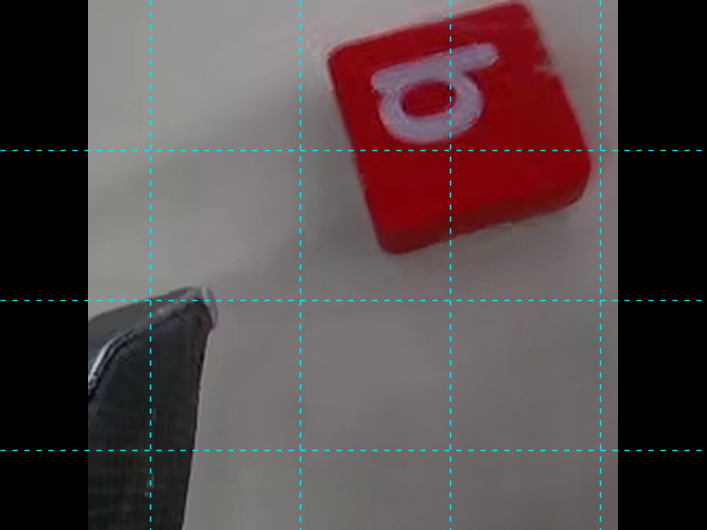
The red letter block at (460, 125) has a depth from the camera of 11.6 centimeters.
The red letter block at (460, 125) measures 3.0 centimeters across.
